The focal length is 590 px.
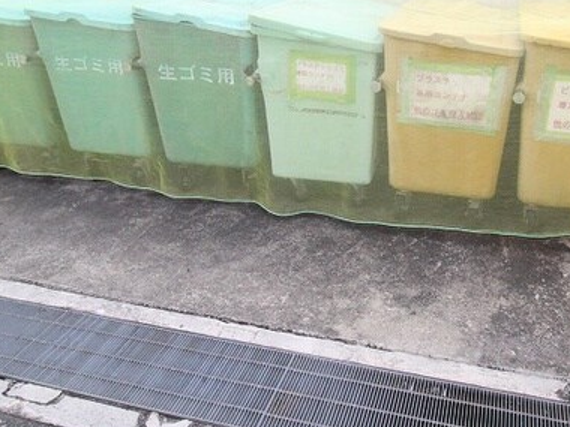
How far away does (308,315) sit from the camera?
2.97m

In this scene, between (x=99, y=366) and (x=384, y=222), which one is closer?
(x=99, y=366)

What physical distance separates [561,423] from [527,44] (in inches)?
68.8

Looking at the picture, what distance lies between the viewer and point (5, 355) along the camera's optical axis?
2913 mm

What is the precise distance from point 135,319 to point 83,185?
1.69 meters

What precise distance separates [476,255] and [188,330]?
1.60 m

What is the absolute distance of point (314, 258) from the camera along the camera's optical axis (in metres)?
3.40

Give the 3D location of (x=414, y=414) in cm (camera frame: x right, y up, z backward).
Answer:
(52, -80, -238)

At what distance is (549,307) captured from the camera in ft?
9.28

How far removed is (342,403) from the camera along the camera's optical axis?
2469 mm

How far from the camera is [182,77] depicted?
11.8 feet

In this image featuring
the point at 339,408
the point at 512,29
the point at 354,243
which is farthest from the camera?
the point at 354,243

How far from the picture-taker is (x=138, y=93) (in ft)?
12.6

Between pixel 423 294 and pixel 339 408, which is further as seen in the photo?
pixel 423 294

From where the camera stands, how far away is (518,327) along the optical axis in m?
2.73

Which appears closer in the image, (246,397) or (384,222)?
(246,397)

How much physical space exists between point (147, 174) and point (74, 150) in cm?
56

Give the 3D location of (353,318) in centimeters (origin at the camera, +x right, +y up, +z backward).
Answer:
(34, -51, -292)

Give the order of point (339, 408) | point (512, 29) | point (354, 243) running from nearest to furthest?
point (339, 408)
point (512, 29)
point (354, 243)

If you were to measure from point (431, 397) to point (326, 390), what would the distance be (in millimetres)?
437

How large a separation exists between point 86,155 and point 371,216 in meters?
2.04

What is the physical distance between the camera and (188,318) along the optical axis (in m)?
3.04

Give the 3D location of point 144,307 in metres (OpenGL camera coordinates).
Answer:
(-0.68, -0.46, -3.15)
